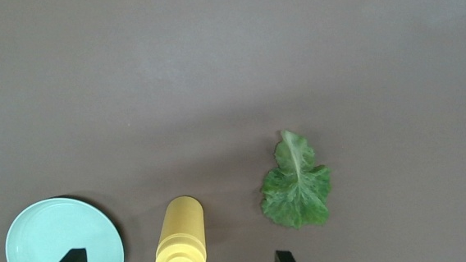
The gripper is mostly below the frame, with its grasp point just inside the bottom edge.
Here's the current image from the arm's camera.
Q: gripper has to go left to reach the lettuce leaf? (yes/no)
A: No.
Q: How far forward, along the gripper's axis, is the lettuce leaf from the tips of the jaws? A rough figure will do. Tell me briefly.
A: 35 cm or so.
